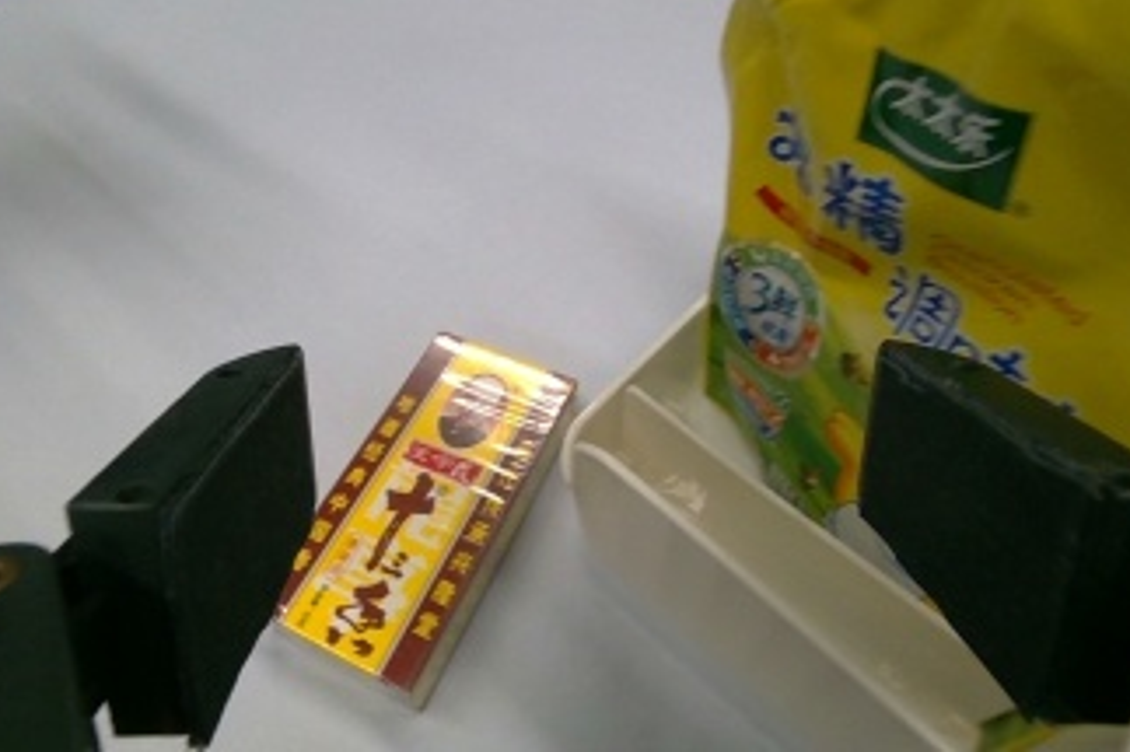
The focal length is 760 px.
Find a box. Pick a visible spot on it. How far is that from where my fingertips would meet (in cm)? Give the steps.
Where the fingertips would meet: at (583, 376), depth ≈ 11.2 cm
Box: at (432, 505), depth ≈ 25.5 cm
Forward = object depth − fingertip depth = 25.5 − 11.2 = 14.3 cm
Right of the fingertips ≈ -3.9 cm
Down from the fingertips ≈ 5.1 cm
Straight-line distance = √(forward² + right² + down²) = √(14.3² + (-3.9)² + 5.1²) = 15.7 cm
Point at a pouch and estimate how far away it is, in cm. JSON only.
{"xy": [970, 176], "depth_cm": 13.2}
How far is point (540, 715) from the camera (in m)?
0.236
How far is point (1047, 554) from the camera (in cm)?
6.9
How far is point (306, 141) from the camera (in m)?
0.413
